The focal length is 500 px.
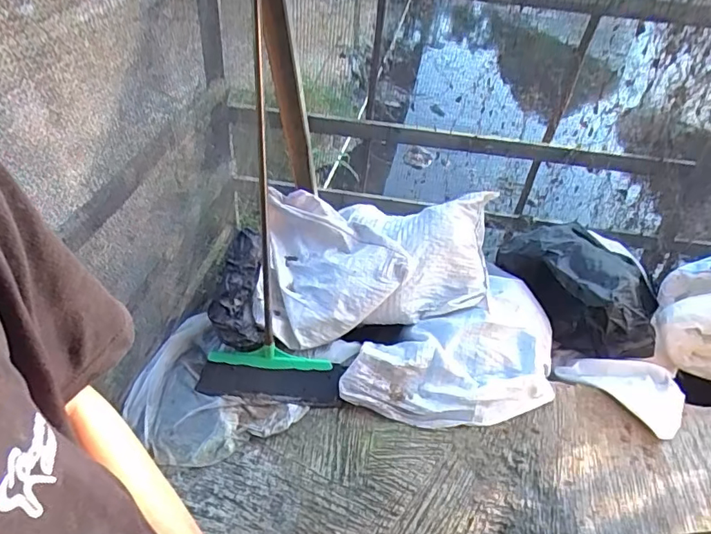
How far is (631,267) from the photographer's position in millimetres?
1606

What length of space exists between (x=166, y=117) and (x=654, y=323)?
151.7 cm

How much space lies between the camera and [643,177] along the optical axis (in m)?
2.092

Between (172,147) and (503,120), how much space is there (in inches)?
53.77

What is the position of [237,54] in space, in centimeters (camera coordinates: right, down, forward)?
(-29.0, -52.1, 123.8)

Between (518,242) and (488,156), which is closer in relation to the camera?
(518,242)

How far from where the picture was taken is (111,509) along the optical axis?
317 millimetres

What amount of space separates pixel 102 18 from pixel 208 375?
0.978 metres

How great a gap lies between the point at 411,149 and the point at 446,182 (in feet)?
0.734

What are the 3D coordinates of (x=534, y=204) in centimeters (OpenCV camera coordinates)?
(80.6, -28.2, 226.8)

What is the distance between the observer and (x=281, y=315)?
4.849ft

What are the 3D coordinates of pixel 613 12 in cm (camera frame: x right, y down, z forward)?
(78.2, -77.1, 153.1)

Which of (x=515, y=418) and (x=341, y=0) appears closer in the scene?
(x=515, y=418)

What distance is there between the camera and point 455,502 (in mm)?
1243

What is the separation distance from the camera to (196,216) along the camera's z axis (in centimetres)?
118.7

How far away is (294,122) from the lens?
1.616 metres

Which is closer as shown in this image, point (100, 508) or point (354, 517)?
point (100, 508)

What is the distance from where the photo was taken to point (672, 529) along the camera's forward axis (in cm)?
117.2

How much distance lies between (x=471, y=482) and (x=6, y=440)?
1227mm

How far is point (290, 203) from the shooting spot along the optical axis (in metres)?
1.587

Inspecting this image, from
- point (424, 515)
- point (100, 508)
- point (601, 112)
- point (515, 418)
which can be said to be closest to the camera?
point (100, 508)

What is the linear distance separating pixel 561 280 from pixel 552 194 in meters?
0.695

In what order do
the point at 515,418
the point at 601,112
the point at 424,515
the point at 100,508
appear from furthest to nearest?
the point at 601,112
the point at 515,418
the point at 424,515
the point at 100,508
